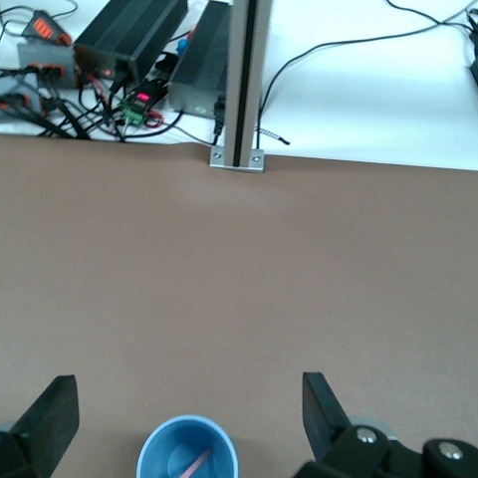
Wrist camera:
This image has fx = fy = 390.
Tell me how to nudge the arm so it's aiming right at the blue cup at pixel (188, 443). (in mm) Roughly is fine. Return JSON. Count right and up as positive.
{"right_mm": -14, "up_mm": -158}
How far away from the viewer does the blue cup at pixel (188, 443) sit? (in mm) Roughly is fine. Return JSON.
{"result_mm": 367}
